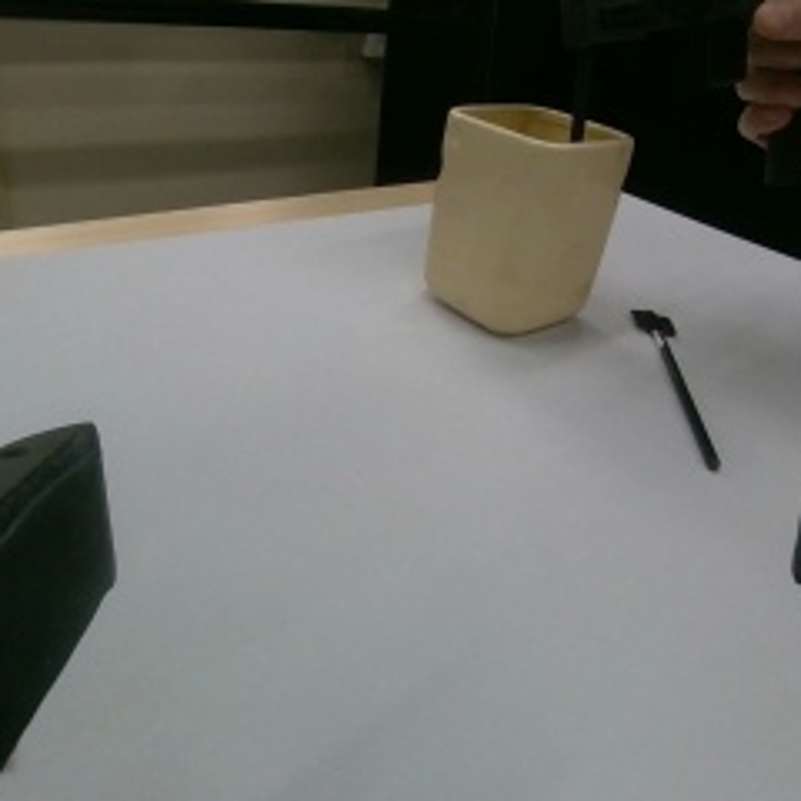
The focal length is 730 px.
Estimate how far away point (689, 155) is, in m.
1.022
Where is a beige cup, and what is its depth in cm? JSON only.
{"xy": [528, 185], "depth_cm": 36.7}
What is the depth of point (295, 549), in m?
0.257
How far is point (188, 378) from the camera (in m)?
0.341
